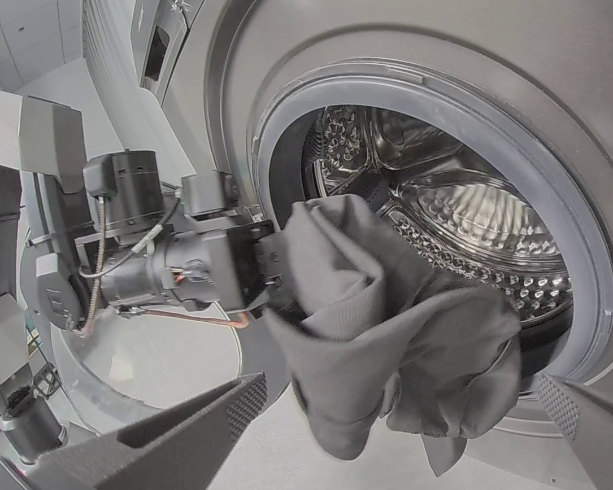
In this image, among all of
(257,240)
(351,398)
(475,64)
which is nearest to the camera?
(475,64)

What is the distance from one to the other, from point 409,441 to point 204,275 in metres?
0.548

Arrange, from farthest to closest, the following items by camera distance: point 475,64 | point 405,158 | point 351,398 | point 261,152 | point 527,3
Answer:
point 405,158, point 261,152, point 351,398, point 475,64, point 527,3

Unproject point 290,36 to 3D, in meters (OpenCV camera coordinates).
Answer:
(-0.017, -0.124, 0.157)

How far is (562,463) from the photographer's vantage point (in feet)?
0.701

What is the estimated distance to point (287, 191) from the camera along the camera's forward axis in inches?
12.12

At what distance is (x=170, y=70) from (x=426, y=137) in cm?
38.1

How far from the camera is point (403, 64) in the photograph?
0.112m

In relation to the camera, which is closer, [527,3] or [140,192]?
[527,3]

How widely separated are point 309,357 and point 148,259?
0.481 ft

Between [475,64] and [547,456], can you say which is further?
[547,456]

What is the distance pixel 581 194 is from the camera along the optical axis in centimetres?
8.2

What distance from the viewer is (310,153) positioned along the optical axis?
0.966 ft

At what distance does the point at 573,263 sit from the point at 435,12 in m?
0.129

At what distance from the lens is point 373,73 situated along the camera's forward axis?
0.125m

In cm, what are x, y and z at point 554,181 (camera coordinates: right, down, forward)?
(9.7, -2.6, 8.8)

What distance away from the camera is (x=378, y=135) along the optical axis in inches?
20.88

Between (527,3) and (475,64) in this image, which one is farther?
(475,64)

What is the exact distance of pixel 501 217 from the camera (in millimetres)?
412

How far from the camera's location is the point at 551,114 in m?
0.078

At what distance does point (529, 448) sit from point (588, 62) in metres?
0.406

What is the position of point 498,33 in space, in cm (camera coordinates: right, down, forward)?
(6.4, -7.9, 7.6)

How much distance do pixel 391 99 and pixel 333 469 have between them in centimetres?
69.9
